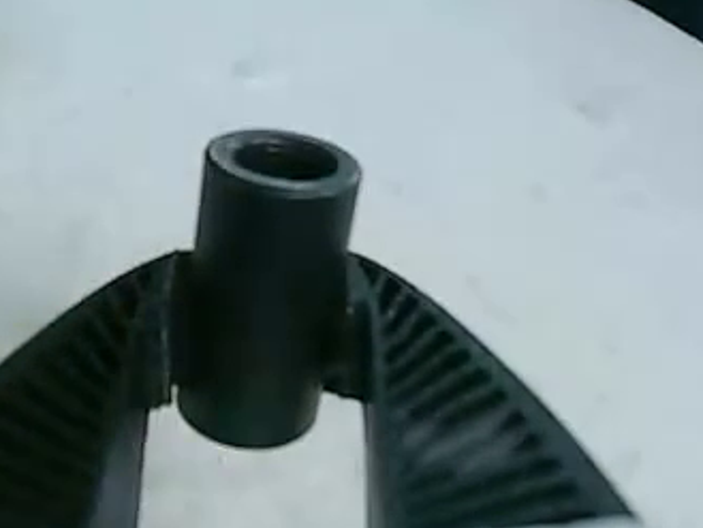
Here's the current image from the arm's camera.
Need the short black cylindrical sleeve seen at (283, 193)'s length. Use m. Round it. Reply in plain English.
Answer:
Along its longest axis, the short black cylindrical sleeve seen at (283, 193) measures 0.04 metres.
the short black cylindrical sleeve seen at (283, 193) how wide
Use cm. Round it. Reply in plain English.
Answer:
From the image, the width of the short black cylindrical sleeve seen at (283, 193) is estimated at 2 centimetres.
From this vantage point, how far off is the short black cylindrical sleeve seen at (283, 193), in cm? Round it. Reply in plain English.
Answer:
From the viewpoint of this photo, the short black cylindrical sleeve seen at (283, 193) is 12 centimetres away.
